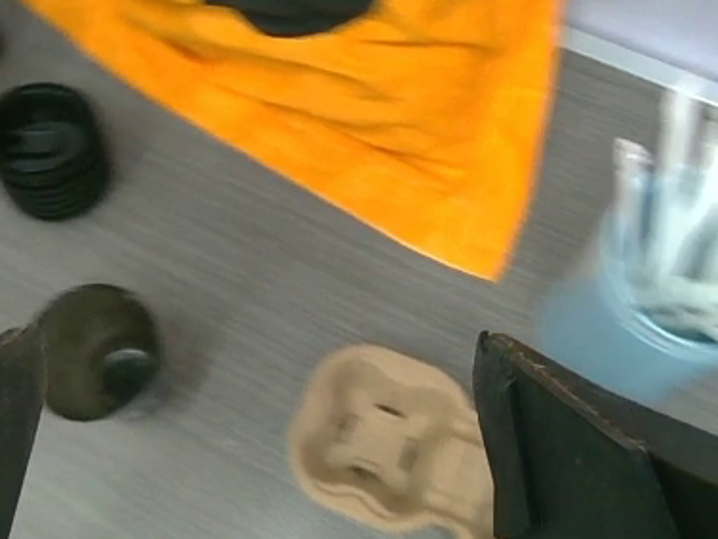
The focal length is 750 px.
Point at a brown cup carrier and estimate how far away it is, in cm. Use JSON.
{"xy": [385, 433], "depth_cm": 50.1}
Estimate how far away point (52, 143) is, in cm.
55.0
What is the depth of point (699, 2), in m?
0.558
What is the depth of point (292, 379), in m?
0.543
